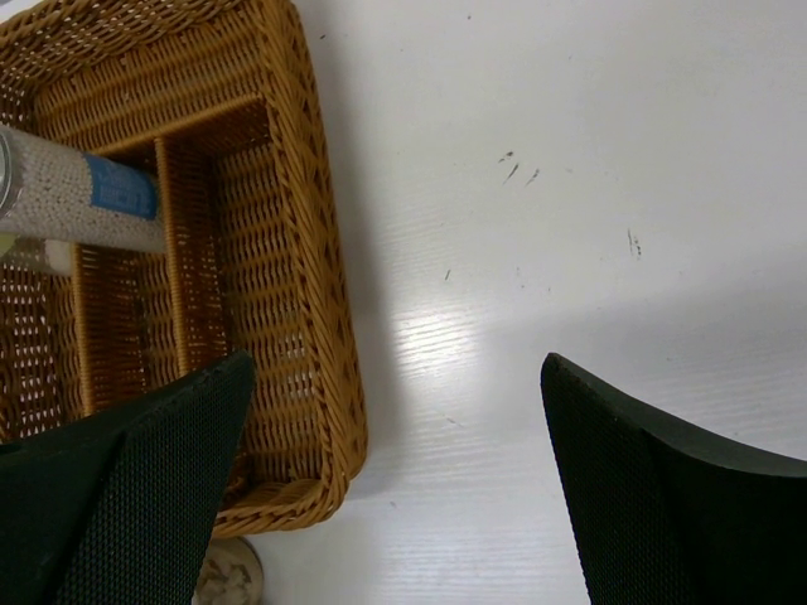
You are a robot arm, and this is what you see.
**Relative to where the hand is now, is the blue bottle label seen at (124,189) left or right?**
left

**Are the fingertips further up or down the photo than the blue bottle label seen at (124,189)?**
Down

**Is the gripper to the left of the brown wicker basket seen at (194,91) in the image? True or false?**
False

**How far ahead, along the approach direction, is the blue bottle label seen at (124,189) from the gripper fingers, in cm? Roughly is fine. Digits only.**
18

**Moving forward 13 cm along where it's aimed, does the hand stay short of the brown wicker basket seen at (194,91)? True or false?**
True

